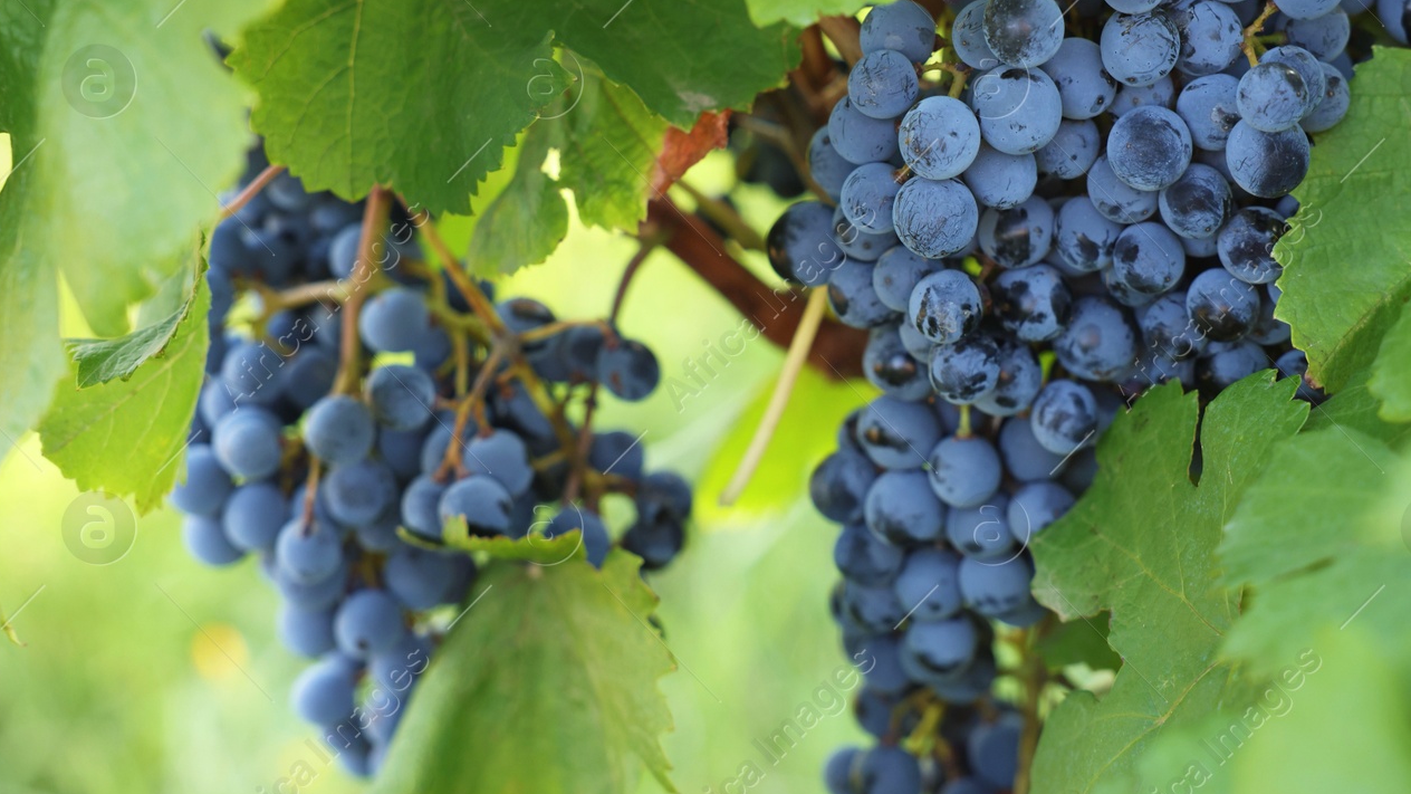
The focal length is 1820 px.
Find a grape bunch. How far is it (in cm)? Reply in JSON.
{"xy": [393, 441], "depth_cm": 36.9}
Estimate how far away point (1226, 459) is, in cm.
28.4
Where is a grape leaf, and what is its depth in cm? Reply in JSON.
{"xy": [132, 403], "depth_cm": 32.2}
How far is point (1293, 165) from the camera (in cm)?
28.6
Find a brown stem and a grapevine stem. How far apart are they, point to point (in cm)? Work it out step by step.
Brown stem: at (756, 294), depth ≈ 37.5 cm
Grapevine stem: at (778, 397), depth ≈ 34.4 cm
Offset across the image ≈ 2.0 cm
Depth offset = 37.5 − 34.4 = 3.1 cm
Total distance = √(offset across the image² + depth offset²) = √(2.0² + 3.1²) = 3.7 cm
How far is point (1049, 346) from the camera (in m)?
0.313
